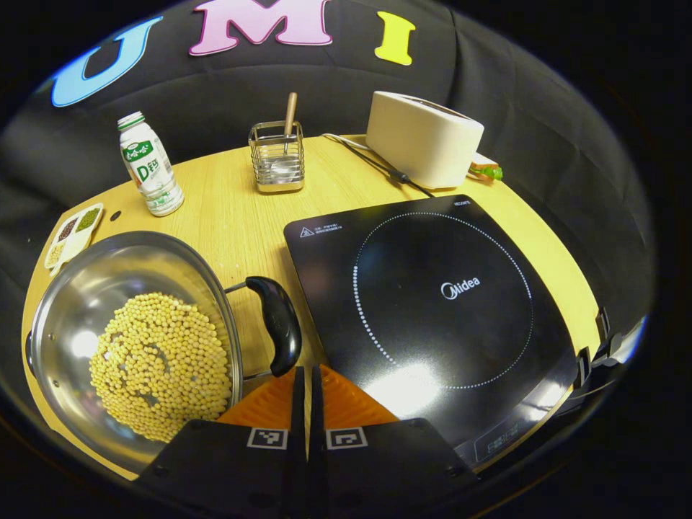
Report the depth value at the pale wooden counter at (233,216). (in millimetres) roughly 291 millimetres
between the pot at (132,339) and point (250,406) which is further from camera the pot at (132,339)
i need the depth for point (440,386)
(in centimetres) roughly 13.2 centimetres
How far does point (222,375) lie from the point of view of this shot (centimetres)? roughly 14.7 centimetres
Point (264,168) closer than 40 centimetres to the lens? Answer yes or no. yes
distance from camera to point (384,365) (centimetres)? roughly 13.9 centimetres
